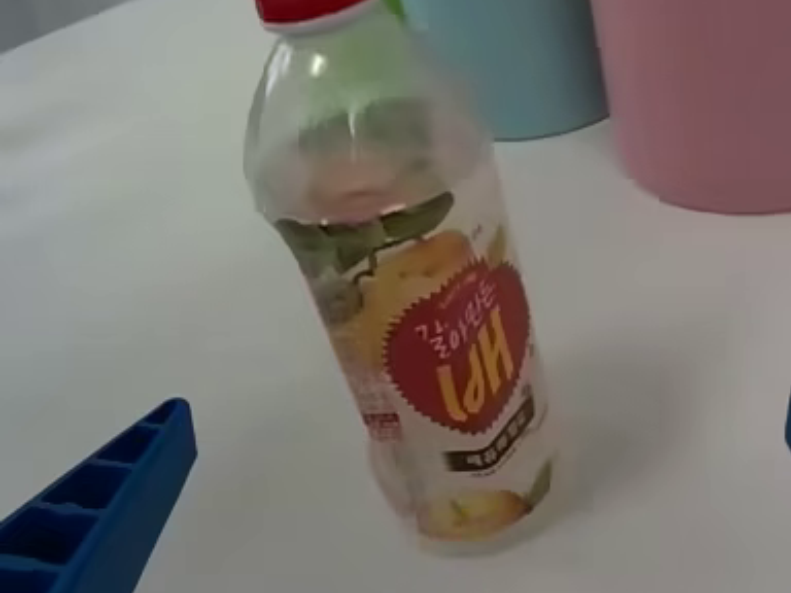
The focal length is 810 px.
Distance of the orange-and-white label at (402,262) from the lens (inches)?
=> Roughly 8.3 in from the viewpoint.
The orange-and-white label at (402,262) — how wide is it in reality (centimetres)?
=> It measures about 5.9 cm.
